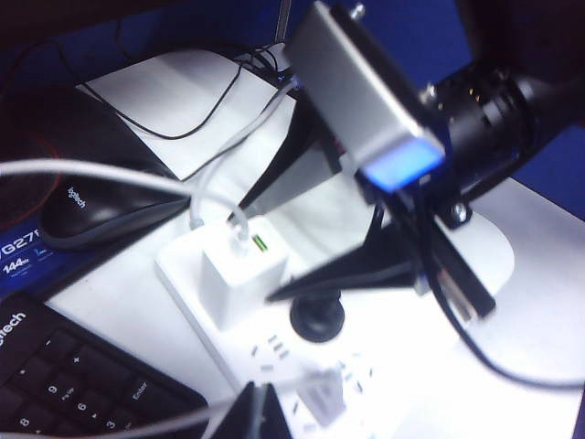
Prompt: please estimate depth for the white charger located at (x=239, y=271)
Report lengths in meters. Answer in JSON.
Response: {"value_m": 0.239}

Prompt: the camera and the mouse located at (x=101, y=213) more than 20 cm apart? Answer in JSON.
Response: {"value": true}

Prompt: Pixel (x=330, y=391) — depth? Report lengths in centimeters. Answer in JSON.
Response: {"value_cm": 26.4}

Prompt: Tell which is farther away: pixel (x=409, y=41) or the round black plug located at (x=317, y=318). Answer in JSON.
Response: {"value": "pixel (x=409, y=41)"}

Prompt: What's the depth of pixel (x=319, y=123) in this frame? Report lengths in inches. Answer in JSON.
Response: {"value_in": 8.9}

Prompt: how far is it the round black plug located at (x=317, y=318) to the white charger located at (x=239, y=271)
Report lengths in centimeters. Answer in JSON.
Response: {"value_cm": 7.2}

